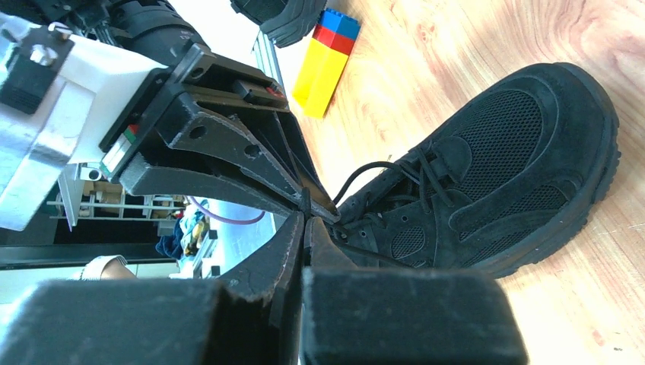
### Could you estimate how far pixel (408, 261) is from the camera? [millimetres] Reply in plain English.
The distance between the lens and pixel (408, 261) is 227 mm.

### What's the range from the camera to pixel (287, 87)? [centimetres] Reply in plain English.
Pixel (287, 87) appears at a camera distance of 61.0 cm.

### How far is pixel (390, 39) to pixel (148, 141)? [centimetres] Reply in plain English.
Pixel (390, 39) and pixel (148, 141) sit about 30.8 cm from each other.

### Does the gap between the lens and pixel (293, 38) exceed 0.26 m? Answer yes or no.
Yes.

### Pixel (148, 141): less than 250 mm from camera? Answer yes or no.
Yes.

